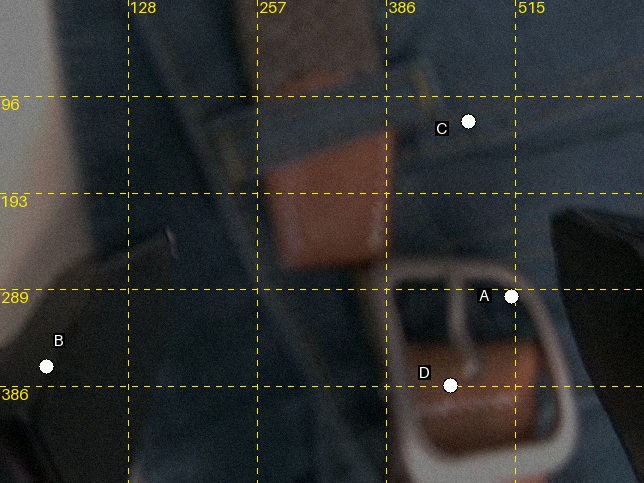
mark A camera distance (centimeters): 11.7
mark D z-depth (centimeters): 10.0
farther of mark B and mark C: mark C
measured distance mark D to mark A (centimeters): 2.8
